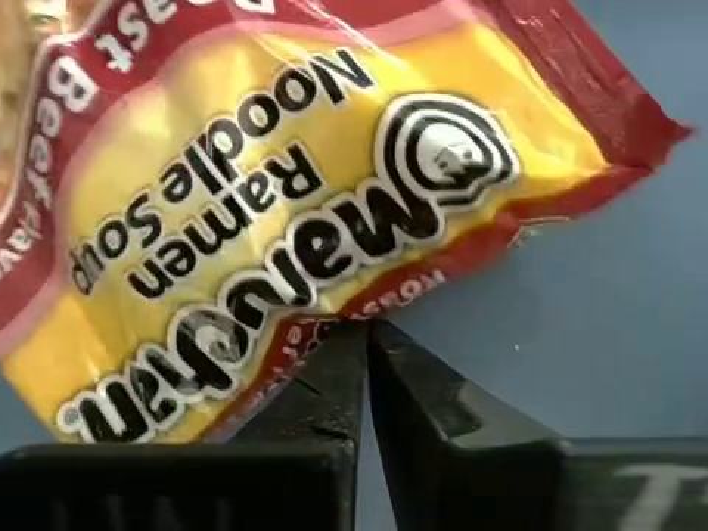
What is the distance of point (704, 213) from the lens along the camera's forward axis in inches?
4.12

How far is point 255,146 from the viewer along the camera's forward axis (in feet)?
0.288

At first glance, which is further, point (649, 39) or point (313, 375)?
point (649, 39)

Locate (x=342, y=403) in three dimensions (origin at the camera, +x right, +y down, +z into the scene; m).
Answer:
(-0.002, 0.019, 0.068)

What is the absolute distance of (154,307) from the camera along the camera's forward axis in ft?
0.298

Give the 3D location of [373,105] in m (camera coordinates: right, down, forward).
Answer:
(0.003, -0.028, 0.084)

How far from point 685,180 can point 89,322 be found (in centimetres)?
12.9

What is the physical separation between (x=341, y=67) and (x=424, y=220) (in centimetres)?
3.1

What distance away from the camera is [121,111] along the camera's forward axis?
0.303 ft

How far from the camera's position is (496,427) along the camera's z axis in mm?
63

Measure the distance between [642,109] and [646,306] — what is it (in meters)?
0.041

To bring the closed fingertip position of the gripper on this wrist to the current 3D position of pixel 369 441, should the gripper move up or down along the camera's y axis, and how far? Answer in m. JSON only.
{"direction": "down", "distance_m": 0.022}

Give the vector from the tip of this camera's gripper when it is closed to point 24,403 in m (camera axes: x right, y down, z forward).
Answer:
(-0.088, 0.017, 0.006)

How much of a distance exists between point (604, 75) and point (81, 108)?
0.329ft

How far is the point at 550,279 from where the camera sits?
0.107 meters

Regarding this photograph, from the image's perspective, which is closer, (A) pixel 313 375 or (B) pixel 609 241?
(A) pixel 313 375

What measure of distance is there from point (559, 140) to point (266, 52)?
55 mm

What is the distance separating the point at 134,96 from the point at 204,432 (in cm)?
6.8

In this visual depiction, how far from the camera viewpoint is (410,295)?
0.319 feet

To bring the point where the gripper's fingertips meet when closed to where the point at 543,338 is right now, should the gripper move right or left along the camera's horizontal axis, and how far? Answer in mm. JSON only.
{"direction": "right", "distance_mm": 37}

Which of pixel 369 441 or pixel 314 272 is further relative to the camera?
pixel 369 441

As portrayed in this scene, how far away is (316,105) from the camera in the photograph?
0.085m

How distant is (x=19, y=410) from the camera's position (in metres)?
0.116

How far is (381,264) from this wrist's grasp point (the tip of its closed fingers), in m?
0.027

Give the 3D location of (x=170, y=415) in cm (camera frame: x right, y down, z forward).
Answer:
(-3.6, 3.0, 9.3)
